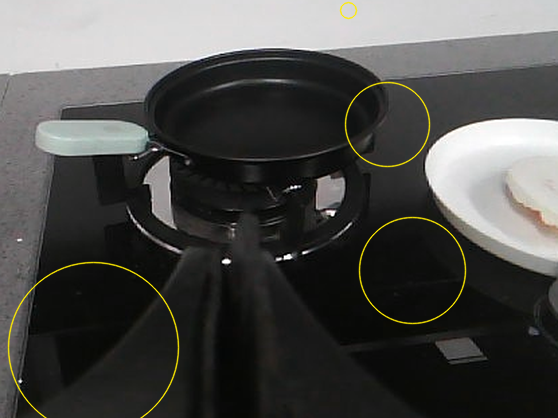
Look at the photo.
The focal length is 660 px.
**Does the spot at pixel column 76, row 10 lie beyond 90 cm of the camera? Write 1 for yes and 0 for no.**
0

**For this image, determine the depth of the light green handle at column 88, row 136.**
About 35.5 cm from the camera.

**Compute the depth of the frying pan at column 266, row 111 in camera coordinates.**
Depth: 49.6 cm.

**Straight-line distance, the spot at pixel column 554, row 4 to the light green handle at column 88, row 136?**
Around 63.1 cm, point to point.

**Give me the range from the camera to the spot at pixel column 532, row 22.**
Approximately 78.6 cm.

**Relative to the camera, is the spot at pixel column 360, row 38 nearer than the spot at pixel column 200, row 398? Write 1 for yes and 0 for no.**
0

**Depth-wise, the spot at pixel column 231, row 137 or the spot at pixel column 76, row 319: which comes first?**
The closer one is the spot at pixel column 76, row 319.

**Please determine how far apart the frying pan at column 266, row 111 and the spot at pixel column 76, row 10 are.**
28.9 cm or so.

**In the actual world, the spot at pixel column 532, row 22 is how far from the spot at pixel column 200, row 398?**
It comes to 80.8 cm.

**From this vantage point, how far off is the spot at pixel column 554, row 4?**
Looks like 77.7 cm.

